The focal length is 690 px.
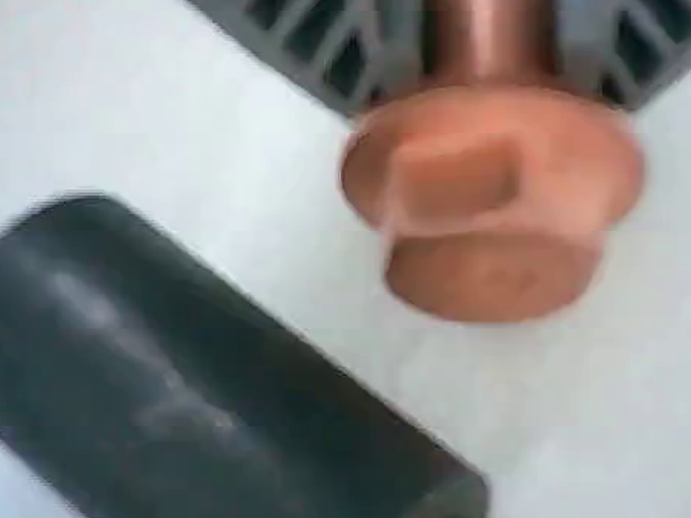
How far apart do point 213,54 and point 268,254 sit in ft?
0.111

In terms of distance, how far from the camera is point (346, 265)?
0.120m

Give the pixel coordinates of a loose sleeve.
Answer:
(205,425)

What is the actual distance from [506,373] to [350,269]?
3.7 cm

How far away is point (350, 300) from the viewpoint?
12.3cm

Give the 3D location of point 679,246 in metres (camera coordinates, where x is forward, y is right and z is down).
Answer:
(0.123, 0.057, -0.002)

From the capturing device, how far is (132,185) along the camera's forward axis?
112 mm

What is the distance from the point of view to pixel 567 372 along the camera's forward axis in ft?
0.434

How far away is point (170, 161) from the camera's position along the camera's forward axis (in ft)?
0.363

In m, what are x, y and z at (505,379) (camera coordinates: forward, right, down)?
(0.132, 0.030, 0.023)

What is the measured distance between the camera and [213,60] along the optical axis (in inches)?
4.13

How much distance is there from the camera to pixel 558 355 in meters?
0.131

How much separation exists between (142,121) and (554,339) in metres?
0.081

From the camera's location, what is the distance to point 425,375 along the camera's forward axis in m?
0.130

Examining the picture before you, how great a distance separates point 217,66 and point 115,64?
0.051 feet
